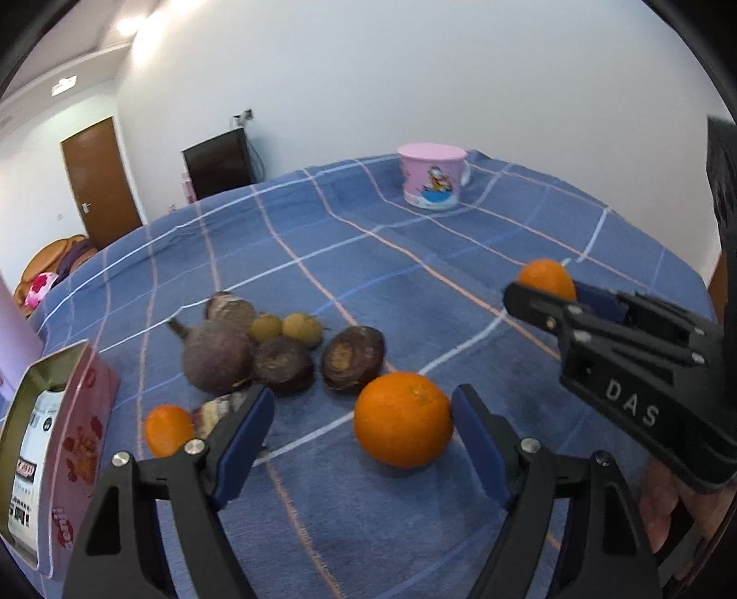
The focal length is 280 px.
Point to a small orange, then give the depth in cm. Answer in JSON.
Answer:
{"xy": [168, 429], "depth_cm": 11.4}

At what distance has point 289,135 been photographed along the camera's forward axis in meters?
1.239

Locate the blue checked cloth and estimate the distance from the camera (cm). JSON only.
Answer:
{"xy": [323, 507], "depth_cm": 10.8}

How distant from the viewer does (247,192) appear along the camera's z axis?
0.366m

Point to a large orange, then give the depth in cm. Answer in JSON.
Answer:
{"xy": [403, 419], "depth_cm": 10.5}

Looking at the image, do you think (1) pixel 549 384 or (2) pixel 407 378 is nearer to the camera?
(2) pixel 407 378

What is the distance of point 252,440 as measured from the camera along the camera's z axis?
0.084 metres

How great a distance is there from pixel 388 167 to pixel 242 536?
1.616 ft

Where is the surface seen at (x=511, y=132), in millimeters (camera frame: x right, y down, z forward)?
(533, -644, 733)

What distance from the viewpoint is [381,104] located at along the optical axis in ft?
3.000

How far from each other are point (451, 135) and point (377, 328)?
1014mm

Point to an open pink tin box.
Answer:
(60, 443)

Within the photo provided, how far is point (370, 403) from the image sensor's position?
0.113m

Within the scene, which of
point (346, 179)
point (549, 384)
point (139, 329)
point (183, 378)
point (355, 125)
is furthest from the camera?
point (355, 125)

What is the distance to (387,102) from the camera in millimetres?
898

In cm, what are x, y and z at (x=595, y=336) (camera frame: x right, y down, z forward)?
(7.6, 0.7, 6.8)

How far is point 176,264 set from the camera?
31.6cm

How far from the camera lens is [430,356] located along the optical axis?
171mm

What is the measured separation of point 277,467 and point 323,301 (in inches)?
5.30

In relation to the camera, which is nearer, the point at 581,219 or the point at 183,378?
the point at 183,378

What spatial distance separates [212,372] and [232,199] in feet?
1.023
